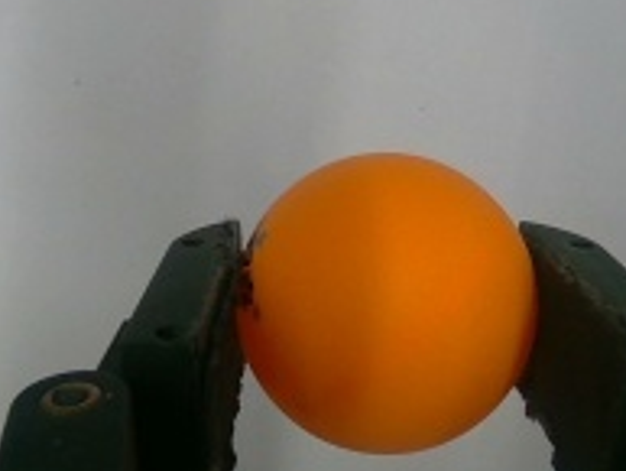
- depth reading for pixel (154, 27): 26 centimeters.
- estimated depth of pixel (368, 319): 7 centimeters.
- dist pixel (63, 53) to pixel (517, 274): 23 centimeters.
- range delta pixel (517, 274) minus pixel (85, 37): -18 centimeters.
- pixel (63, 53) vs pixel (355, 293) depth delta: 19 centimeters.
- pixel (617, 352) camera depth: 6 centimeters.
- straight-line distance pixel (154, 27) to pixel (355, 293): 21 centimeters.
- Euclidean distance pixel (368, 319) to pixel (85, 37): 23 centimeters.
